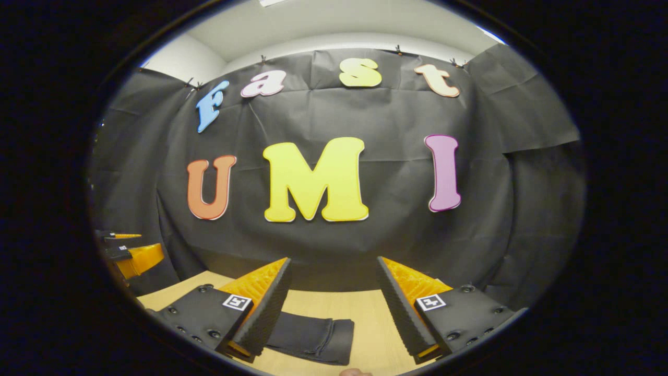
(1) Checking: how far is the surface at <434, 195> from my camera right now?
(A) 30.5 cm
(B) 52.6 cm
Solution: (B)
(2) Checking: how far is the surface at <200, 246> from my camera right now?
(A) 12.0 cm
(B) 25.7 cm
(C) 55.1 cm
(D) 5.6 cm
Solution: (C)
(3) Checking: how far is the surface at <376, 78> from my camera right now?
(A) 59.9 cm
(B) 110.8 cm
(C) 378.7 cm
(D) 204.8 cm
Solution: (A)
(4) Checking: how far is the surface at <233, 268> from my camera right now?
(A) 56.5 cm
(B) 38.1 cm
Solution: (A)
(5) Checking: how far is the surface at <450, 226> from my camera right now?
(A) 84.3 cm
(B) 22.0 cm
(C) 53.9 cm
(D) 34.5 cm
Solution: (C)
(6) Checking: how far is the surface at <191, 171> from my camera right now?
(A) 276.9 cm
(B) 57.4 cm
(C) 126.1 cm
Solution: (B)
